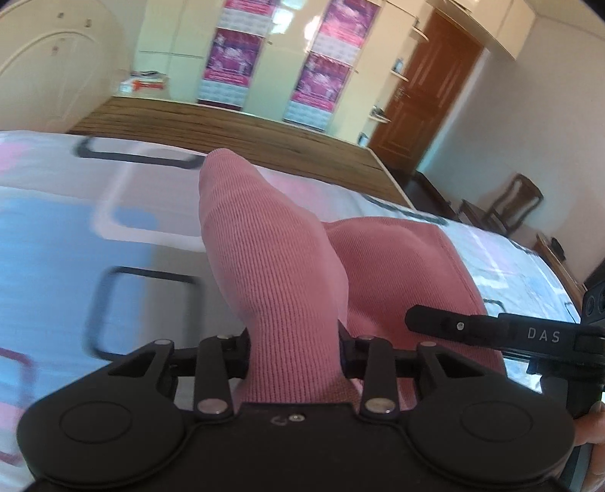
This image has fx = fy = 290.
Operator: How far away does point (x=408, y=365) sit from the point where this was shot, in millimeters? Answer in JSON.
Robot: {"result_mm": 90}
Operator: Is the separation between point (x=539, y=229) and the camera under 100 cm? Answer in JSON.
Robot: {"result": false}
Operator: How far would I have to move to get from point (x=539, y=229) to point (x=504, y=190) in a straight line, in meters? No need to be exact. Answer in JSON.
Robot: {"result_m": 0.58}
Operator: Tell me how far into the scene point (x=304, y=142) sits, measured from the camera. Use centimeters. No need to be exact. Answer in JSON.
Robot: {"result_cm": 175}
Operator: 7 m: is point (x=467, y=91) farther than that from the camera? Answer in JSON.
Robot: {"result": false}
